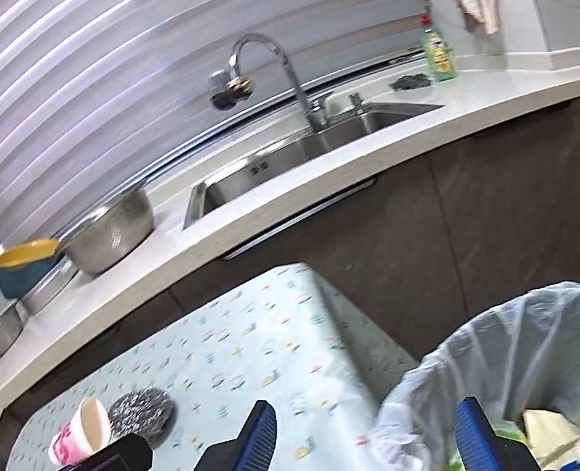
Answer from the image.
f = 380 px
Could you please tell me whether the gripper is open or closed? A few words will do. It is open.
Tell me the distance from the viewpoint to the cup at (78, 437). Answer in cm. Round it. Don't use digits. thirty-five centimetres
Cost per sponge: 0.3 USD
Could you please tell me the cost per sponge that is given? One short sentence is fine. The cost per sponge is 0.3 USD.
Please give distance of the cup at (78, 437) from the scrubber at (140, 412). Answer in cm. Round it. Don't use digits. twelve centimetres
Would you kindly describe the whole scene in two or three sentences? This is a tilted view of a kitchen, with a pale counter running above dark cabinets and holding a metal sink, a curved faucet, some bowls and a bottle. In front of it is a surface with a light, colorfully speckled covering, on which a paper cup and a grey scrubber rest. A bin lined with a translucent bag stands at the lower right, and dark gripper fingers with blue parts show along the bottom edge.
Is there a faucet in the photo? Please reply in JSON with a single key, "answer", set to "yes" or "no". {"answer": "yes"}
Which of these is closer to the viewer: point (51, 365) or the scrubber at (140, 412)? the scrubber at (140, 412)
